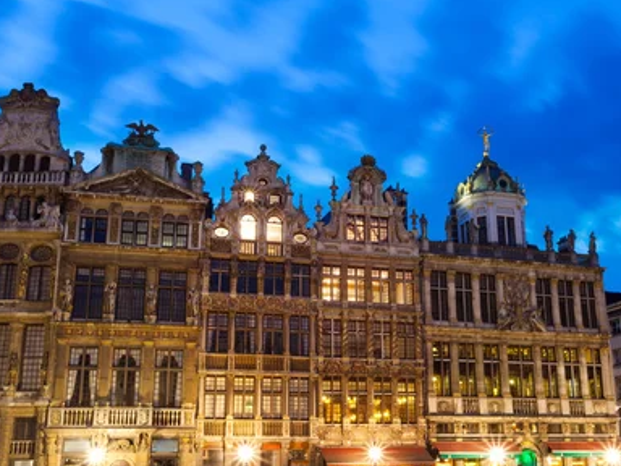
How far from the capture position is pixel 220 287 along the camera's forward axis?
4619 cm

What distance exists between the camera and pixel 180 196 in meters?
46.9

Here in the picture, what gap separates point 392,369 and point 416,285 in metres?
5.53

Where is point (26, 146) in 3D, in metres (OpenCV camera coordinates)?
(-15.91, -4.85, 46.57)

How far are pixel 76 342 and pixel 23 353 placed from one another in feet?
8.81

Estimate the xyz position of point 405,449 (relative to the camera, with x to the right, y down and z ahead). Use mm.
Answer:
(5377, 12278, 45290)

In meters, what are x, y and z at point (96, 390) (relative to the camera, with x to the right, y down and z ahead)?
(-11.17, 8.25, 42.70)

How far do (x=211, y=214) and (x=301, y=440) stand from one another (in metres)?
16.2

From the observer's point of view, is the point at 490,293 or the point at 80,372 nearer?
the point at 80,372

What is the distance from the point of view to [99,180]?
45.9 metres

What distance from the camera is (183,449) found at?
139 ft

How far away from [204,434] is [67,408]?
714cm

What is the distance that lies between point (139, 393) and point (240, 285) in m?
8.16

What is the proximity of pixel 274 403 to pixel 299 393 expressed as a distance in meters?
1.58

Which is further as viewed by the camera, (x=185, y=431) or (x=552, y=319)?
(x=552, y=319)

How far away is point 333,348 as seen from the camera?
46783mm

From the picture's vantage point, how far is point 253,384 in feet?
148

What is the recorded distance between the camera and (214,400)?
4431cm

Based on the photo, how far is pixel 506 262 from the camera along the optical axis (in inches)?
2014

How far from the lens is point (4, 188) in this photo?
45.6 metres

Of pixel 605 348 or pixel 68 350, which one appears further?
pixel 605 348
